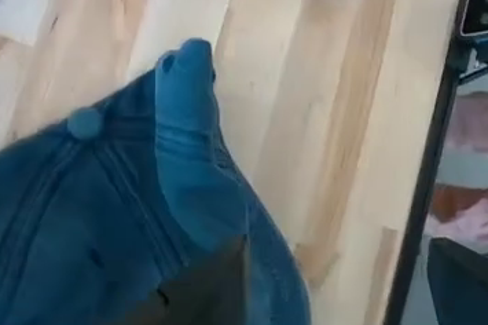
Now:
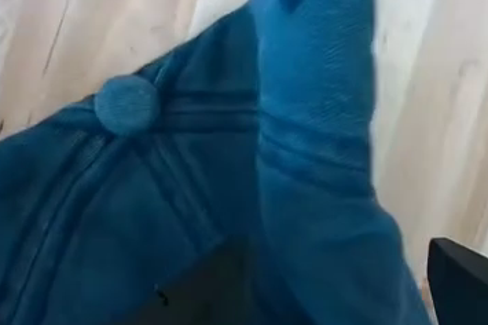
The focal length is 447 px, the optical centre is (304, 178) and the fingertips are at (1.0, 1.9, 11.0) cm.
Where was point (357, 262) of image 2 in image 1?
[208, 200]
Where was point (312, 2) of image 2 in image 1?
[176, 66]
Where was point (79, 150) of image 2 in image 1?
[58, 149]
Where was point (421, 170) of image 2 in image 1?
[285, 169]
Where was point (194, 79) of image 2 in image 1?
[125, 110]
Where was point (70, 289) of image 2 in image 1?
[51, 226]
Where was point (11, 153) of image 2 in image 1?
[22, 147]
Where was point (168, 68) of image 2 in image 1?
[109, 103]
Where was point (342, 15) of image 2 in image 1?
[190, 72]
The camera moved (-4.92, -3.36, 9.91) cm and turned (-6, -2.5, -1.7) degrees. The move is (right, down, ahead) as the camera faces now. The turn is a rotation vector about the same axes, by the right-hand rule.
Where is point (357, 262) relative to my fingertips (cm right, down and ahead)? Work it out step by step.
Match in image 1: (208, 200)
Lens distortion: small
Without the rotation = (208, 200) rotated by (6, 2.5, 1.7) degrees = (228, 151)
Parallax in x = 228 − 357 = -129 px
Pixels from centre = 228 − 304 = -76 px
Depth = (focal length × move right − pixels from centre × move ahead) / parallax = (447 × (-4.92) − (-76) × 9.91) / (-129) = (-2199.24 − (-753.16)) / (-129) = -1446.08 / (-129) = 11.2 cm
Right of the camera = (x − centre x) × depth / focal length = (357 − 304) × 11.2 / 447 = 1.3 cm
Down from the camera = (y − centre y) × depth / focal length = (262 − 178) × 11.2 / 447 = 2.1 cm
From the fingertips = (right, down, depth) − fingertips = (1.3, 2.1, 11.2) − (1.0, 1.9, 11.0) = (0.3, 0.2, 0.2) cm
Between the fingers? yes
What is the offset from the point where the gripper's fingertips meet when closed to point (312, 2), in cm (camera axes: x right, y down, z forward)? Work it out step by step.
Match in image 1: (176, 66)
Lens distortion: small
Without the rotation = (176, 66) rotated by (6, 2.5, 1.7) degrees = (197, 13)
Parallax in x = 197 − 312 = -115 px
Pixels from centre = 197 − 304 = -107 px
Depth = (focal length × move right − pixels from centre × move ahead) / parallax = (447 × (-4.92) − (-107) × 9.91) / (-115) = (-2199.24 − (-1060.37)) / (-115) = -1138.87 / (-115) = 9.9 cm
Right of the camera = (x − centre x) × depth / focal length = (312 − 304) × 9.9 / 447 = 0.2 cm
Down from the camera = (y − centre y) × depth / focal length = (2 − 178) × 9.9 / 447 = -3.9 cm
From the fingertips = (right, down, depth) − fingertips = (0.2, -3.9, 9.9) − (1.0, 1.9, 11.0) = (-0.8, -5.8, -1.1) cm
Between the fingers? no
